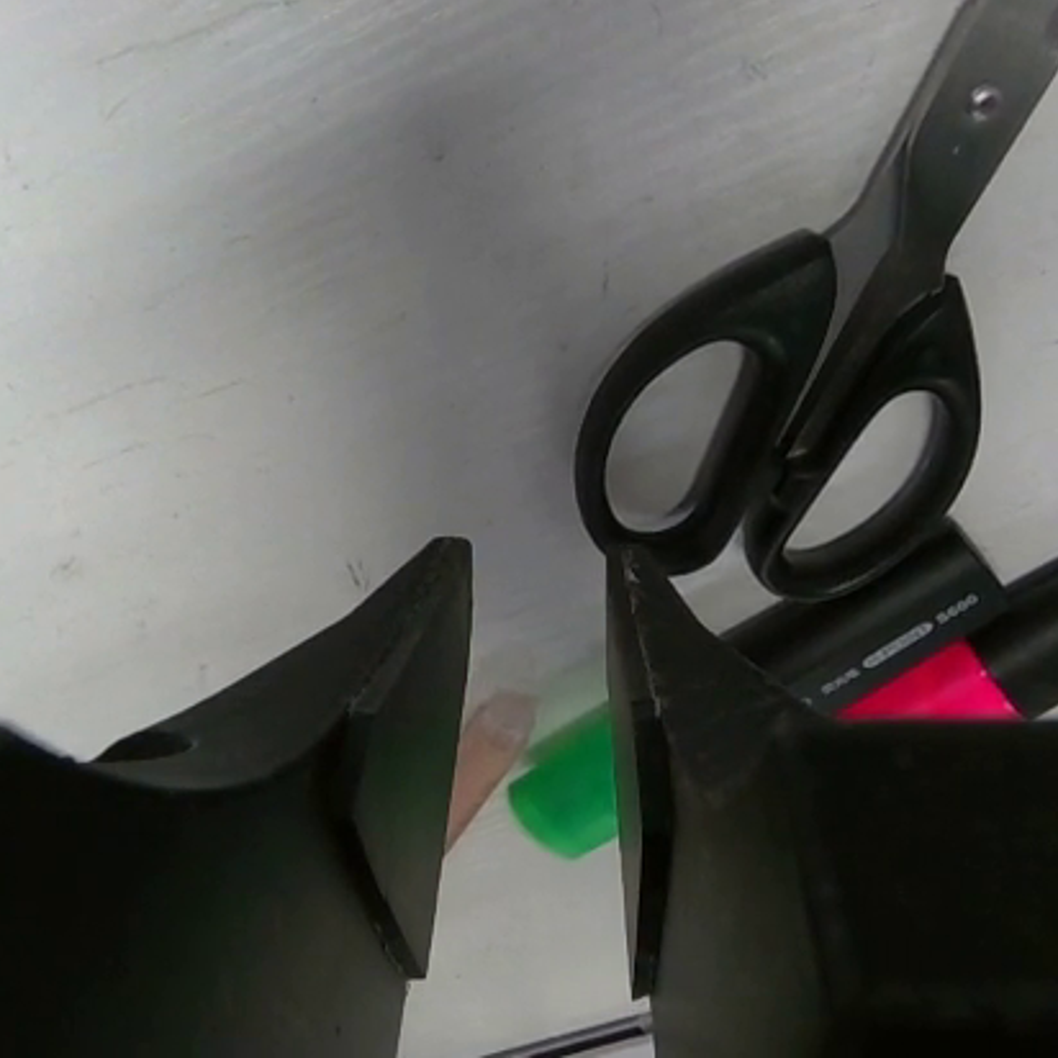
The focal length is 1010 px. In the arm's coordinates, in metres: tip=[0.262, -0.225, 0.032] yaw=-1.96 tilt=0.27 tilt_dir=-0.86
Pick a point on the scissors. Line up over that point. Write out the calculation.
Scissors: at (823, 371)
Going straight down, the gripper lands at: (523, 476)
Offset right in the picture ≈ 0.047 m
Offset up in the picture ≈ 0.020 m
Picture right, in the arm's axes = (cos(yaw), sin(yaw)) = (cos(-1.96), sin(-1.96)) = (-0.379, -0.925)
Picture up, in the arm's axes = (-sin(yaw), cos(yaw)) = (0.925, -0.379)
Move = offset right × picture right + offset up × picture up = 0.047 × (-0.379, -0.925) + 0.020 × (0.925, -0.379) = (0.001, -0.051) m
New position = tip + move = (0.262, -0.225) + (0.001, -0.051) = (0.263, -0.276) m
Distance to move = √(0.001² + (-0.051)²) = 0.051 m
Lined up before the move (within 0.02 m)? 0.051 ≥ 0.02, so no
